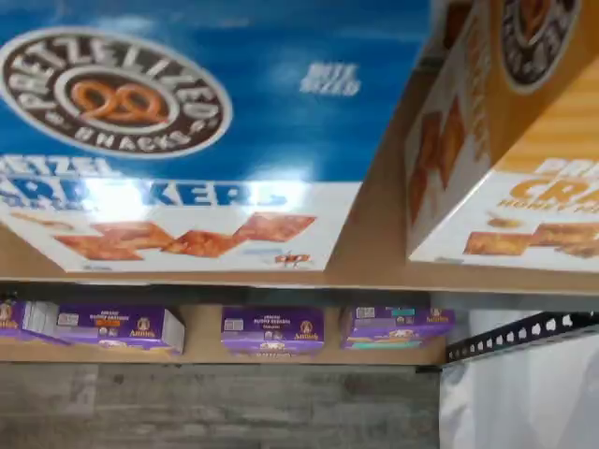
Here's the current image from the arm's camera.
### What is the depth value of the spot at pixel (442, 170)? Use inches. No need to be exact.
Approx. 10 inches

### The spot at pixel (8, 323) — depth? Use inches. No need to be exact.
Approx. 29 inches

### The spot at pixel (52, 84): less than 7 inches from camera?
Yes

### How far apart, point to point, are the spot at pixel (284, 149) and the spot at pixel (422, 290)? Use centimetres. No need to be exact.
Approx. 19 centimetres

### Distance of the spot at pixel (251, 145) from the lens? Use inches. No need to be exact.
Approx. 6 inches

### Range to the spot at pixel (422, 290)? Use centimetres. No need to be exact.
Approx. 33 centimetres

